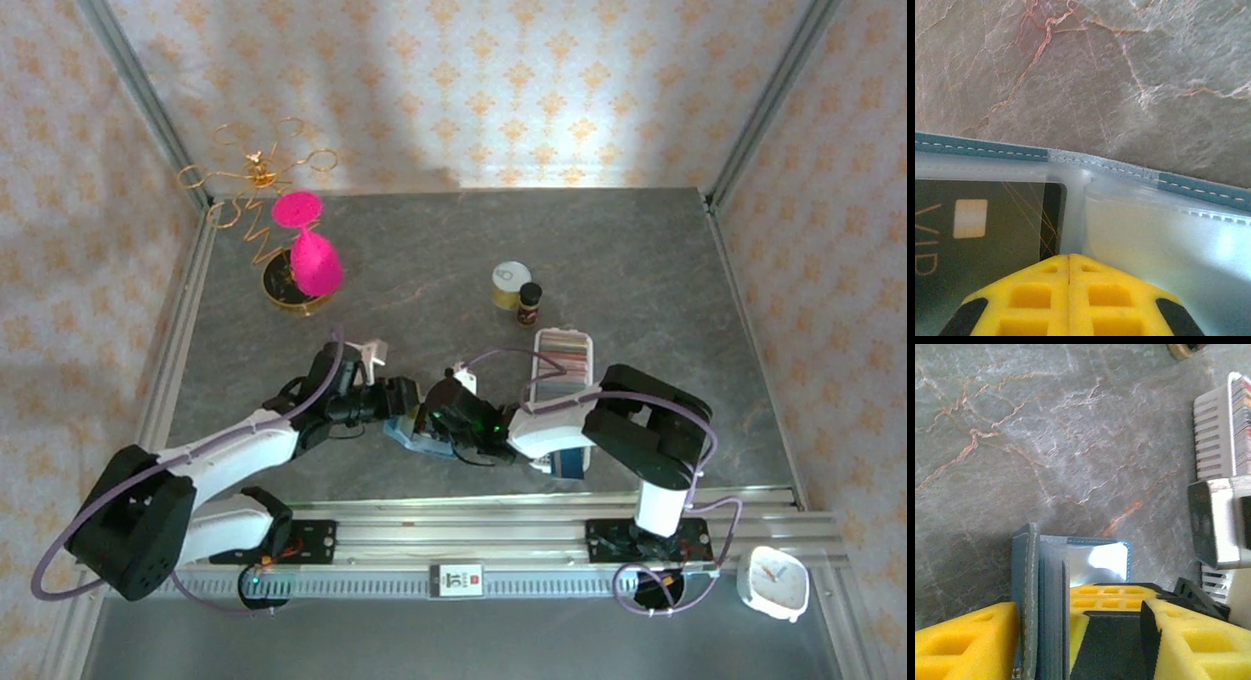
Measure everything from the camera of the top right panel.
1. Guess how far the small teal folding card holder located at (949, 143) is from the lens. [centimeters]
From the viewpoint of this photo, the small teal folding card holder located at (949, 143) is 7.7 cm away.
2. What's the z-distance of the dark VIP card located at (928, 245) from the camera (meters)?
Measured from the camera, the dark VIP card located at (928, 245) is 0.067 m away.
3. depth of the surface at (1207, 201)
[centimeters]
The distance between the lens and the surface at (1207, 201) is 6.9 cm.
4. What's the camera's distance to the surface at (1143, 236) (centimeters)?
The distance from the camera to the surface at (1143, 236) is 7.6 cm.
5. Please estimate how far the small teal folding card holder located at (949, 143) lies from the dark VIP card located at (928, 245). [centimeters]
Measured in 3D, the distance from the small teal folding card holder located at (949, 143) to the dark VIP card located at (928, 245) is 2.8 cm.
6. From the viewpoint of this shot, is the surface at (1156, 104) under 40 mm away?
No.
